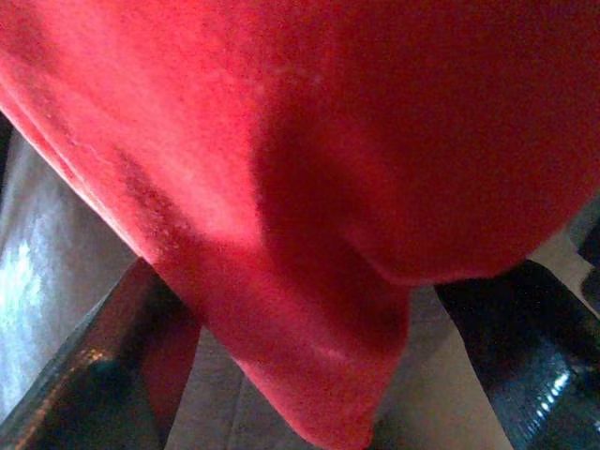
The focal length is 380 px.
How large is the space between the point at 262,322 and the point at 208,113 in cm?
3.8

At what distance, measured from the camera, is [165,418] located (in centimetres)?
6.9

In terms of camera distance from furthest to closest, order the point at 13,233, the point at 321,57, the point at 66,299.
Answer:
1. the point at 13,233
2. the point at 66,299
3. the point at 321,57

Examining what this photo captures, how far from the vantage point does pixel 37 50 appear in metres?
0.062

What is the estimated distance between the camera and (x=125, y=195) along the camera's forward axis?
0.219 feet

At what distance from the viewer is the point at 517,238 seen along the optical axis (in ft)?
0.206

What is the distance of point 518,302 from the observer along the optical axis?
6.5 centimetres

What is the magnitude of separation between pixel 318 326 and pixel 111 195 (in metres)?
0.044

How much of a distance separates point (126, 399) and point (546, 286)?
70mm

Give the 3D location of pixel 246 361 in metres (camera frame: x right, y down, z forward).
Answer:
(-0.013, 0.028, 0.080)

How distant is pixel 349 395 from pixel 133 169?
63mm

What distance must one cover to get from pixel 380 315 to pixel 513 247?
0.025m

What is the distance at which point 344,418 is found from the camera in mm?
90

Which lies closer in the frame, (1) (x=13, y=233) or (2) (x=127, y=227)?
(2) (x=127, y=227)

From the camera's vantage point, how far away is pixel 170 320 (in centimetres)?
6.4

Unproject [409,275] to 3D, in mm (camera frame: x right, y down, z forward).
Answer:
(17, 8, 65)

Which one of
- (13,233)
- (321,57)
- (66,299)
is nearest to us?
(321,57)

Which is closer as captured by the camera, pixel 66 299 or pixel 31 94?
pixel 31 94

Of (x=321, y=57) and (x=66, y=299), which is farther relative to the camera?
(x=66, y=299)

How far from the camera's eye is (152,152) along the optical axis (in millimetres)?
62

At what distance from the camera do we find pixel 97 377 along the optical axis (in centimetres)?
5.5

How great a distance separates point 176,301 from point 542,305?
61 millimetres

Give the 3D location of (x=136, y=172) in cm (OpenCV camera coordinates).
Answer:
(-2.9, -0.9, 6.4)
